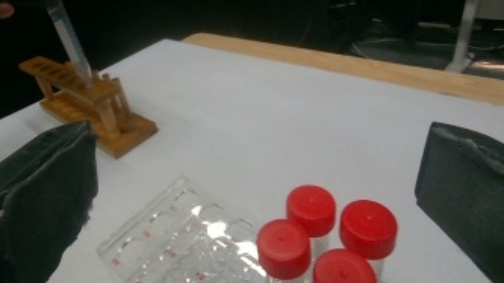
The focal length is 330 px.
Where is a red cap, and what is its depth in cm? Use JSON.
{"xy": [283, 239], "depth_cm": 12.7}
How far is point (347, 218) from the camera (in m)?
0.13
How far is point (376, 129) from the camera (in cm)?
36.3
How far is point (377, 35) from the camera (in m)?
2.04
